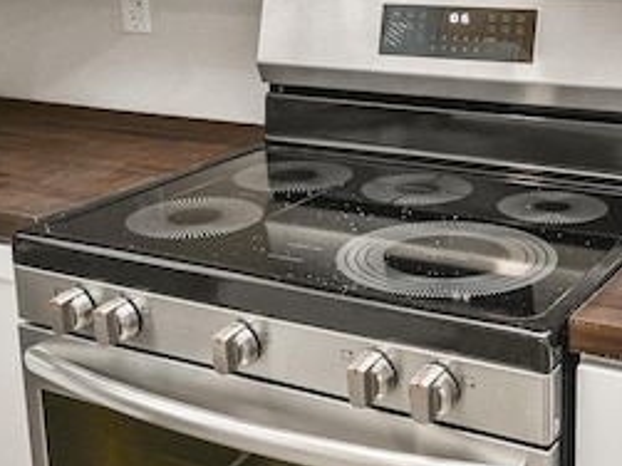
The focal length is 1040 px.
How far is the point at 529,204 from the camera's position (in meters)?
1.45

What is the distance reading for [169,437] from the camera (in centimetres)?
138

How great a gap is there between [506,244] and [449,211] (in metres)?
0.16

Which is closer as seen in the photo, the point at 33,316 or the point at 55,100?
the point at 33,316

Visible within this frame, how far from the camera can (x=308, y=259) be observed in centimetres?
127

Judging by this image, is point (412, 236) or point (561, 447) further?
point (412, 236)

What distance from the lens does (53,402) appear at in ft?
4.89

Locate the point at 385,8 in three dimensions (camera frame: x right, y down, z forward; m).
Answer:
(0.12, -0.36, 1.64)

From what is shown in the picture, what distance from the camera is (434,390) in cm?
107

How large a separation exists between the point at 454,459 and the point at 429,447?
3cm

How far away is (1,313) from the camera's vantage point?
158 centimetres

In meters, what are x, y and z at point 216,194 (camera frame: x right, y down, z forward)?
(-0.14, -0.06, 1.58)

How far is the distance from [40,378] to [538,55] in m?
0.82

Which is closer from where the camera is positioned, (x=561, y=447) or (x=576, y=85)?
(x=561, y=447)

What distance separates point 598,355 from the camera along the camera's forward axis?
104 cm

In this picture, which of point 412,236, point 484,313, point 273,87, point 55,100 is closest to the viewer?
point 484,313

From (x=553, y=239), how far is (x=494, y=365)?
11.8 inches

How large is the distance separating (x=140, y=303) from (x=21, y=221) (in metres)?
0.26

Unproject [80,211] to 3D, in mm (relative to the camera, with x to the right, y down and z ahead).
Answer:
(-317, -32, 1497)

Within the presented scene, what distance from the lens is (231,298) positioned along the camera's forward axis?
1240 millimetres

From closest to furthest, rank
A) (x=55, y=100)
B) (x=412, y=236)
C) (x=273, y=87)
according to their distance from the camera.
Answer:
(x=412, y=236) < (x=273, y=87) < (x=55, y=100)

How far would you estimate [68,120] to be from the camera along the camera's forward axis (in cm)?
208

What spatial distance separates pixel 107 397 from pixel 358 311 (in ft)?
1.34
